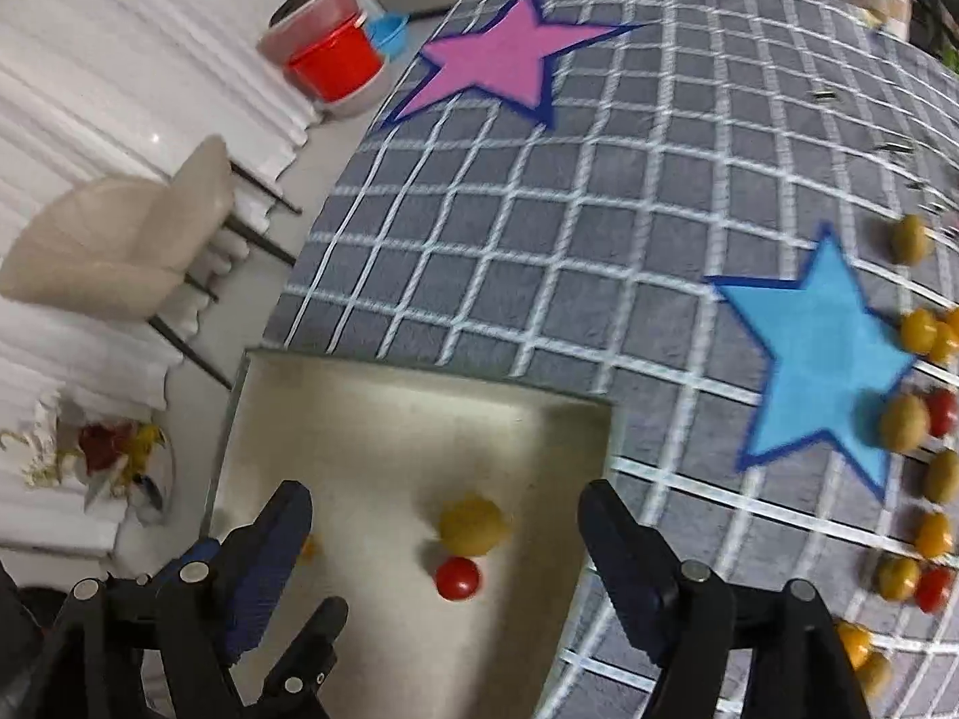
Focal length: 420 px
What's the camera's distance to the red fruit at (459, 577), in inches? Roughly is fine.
I'd estimate 6 inches.
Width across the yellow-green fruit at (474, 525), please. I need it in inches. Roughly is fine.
Best guess: 1 inch.
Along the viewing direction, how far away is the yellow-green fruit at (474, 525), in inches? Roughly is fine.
Roughly 6 inches from the viewpoint.
